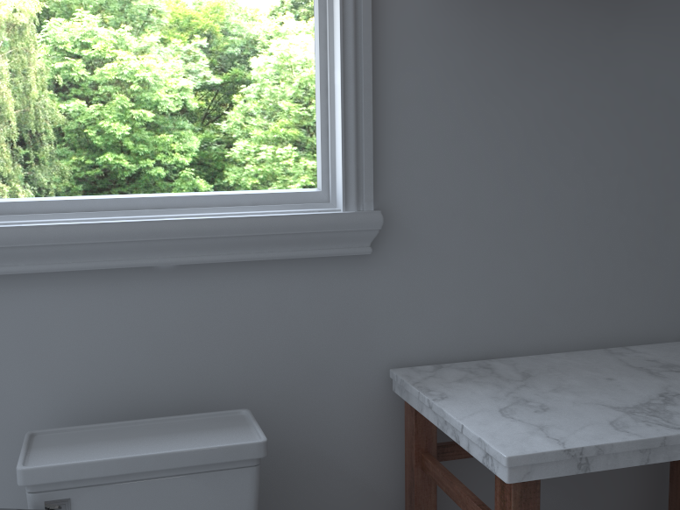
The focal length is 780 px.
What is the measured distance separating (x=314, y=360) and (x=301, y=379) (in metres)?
0.05

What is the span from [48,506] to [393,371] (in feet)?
2.56

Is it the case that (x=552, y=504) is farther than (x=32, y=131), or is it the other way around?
(x=32, y=131)

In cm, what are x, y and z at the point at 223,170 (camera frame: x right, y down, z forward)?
(-209, -151, 1377)

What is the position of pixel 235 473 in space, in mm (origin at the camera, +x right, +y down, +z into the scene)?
(-196, 409, 1452)

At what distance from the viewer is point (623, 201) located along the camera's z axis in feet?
6.35

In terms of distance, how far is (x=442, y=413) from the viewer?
1.51 m

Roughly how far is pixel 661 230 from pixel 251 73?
1255cm

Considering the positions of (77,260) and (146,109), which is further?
(146,109)

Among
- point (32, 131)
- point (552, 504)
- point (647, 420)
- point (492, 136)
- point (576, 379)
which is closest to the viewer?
point (647, 420)

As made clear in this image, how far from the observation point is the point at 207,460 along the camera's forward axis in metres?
1.42

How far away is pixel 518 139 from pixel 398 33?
1.25ft

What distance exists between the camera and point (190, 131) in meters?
13.7

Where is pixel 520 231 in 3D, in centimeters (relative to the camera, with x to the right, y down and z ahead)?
(43, -6, 186)

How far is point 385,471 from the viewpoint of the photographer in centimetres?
184

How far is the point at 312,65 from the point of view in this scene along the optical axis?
13999 mm

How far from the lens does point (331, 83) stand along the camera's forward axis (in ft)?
5.60

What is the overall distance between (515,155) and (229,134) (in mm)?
12349

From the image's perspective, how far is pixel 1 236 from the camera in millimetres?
1477

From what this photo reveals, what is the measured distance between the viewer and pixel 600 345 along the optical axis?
197 cm

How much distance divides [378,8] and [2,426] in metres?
1.19

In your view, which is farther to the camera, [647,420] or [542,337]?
[542,337]

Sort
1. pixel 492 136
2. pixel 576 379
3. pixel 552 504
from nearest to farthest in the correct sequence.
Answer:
pixel 576 379
pixel 492 136
pixel 552 504
